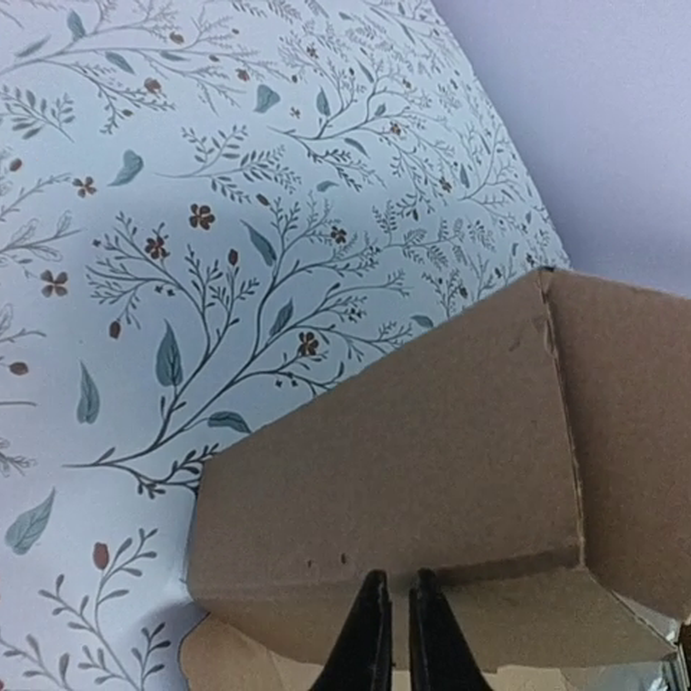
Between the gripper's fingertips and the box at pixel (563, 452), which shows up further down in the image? the gripper's fingertips
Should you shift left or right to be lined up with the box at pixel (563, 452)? right
